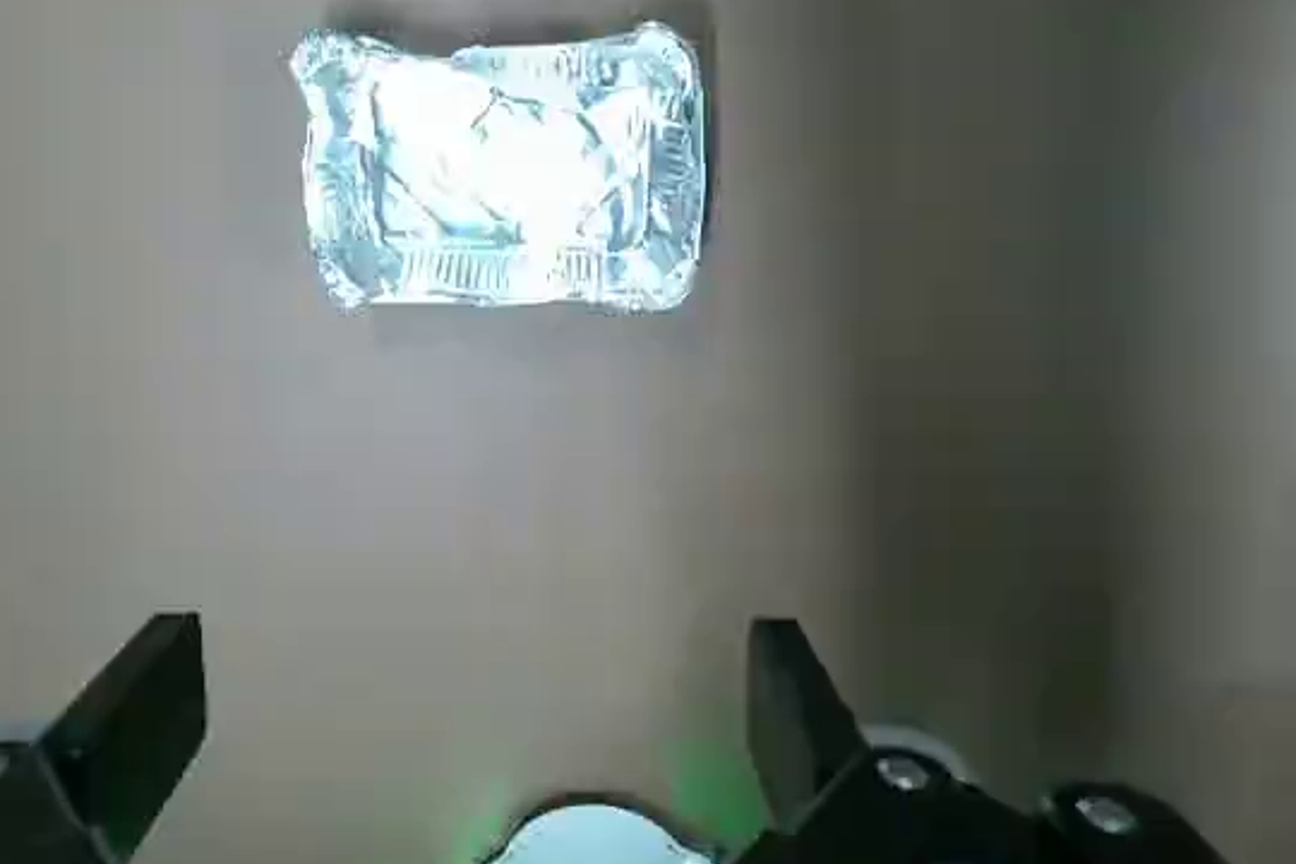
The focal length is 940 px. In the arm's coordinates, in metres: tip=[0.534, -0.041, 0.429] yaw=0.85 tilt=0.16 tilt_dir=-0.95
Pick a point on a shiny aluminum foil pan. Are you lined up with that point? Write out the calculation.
Shiny aluminum foil pan: pixel (524, 174)
Going straight down, the gripper lands at: (557, 215)
Offset right in the image ≈ -0.020 m
Offset up in the image ≈ 0.025 m
Image right, in the arm's axes = (cos(yaw), sin(yaw)) = (cos(0.85), sin(0.85)) = (0.660, 0.751)
Image up, in the arm's axes = (-sin(yaw), cos(yaw)) = (-0.751, 0.660)
Move = offset right × image right + offset up × image up = -0.020 × (0.660, 0.751) + 0.025 × (-0.751, 0.660) = (-0.032, 0.001) m
Target = tip + move = (0.534, -0.041) + (-0.032, 0.001) = (0.502, -0.040) m
Distance to move = √((-0.032)² + 0.001²) = 0.032 m
Lined up (within 0.02 m)? 0.032 ≥ 0.02, so no
